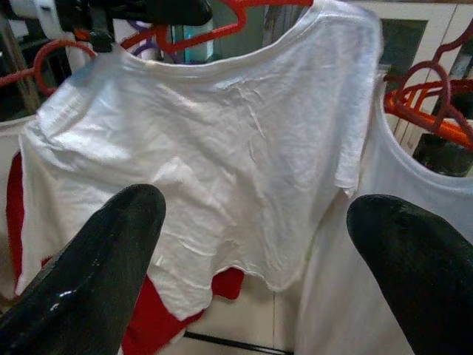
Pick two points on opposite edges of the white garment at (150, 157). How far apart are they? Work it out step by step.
Physical span ≈ 41.6 cm
Edges: (22, 154), (359, 162)
Span in the image = sqrt((359 - 22)^2 + (162 - 154)^2) = 337 px
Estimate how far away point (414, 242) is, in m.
0.07
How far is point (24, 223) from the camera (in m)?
0.34
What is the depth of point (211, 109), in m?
0.37
